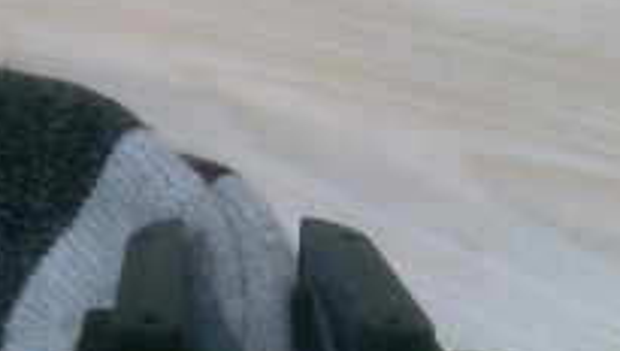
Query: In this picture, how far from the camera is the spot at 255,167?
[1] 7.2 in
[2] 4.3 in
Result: 1
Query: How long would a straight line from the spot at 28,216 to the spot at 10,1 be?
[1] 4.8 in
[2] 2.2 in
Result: 1
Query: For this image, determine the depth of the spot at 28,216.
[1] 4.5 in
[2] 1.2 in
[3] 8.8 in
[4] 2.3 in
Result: 1
